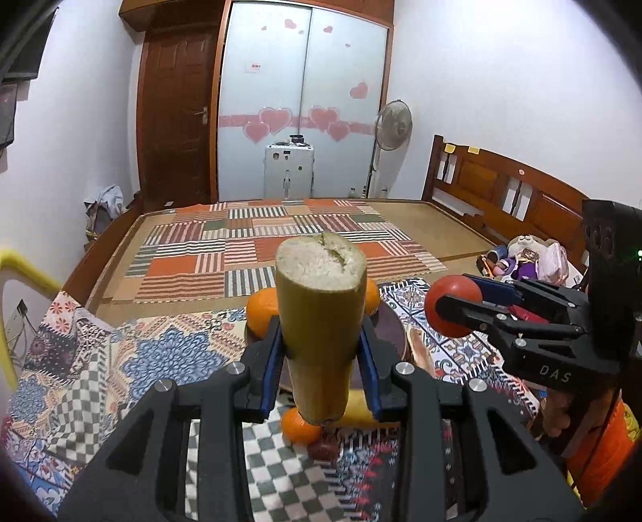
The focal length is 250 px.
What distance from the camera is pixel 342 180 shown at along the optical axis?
7.470 feet

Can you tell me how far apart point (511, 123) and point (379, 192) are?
4.760 ft

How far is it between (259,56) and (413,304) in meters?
2.147

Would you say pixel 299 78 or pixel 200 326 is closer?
pixel 200 326

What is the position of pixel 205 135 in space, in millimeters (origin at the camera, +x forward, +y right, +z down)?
(2097, -1193, -1263)

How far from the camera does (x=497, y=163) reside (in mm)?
1086

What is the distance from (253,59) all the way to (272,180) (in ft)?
3.605

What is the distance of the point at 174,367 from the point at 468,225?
1.630 metres

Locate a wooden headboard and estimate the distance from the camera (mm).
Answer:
(502, 189), 1096 mm

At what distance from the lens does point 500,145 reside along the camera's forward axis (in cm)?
104.5

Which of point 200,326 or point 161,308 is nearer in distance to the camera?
point 200,326

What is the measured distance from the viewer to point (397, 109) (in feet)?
5.154

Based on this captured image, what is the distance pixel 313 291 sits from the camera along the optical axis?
0.244 feet

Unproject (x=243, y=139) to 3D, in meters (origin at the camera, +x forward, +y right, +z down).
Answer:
(1.816, -0.653, -0.991)

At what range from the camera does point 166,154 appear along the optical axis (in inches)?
80.45

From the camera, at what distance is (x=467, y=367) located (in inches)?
10.45

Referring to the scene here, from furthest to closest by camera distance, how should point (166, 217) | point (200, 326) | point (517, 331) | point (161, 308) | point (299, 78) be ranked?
point (299, 78)
point (166, 217)
point (161, 308)
point (200, 326)
point (517, 331)

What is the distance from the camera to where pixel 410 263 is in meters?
0.881
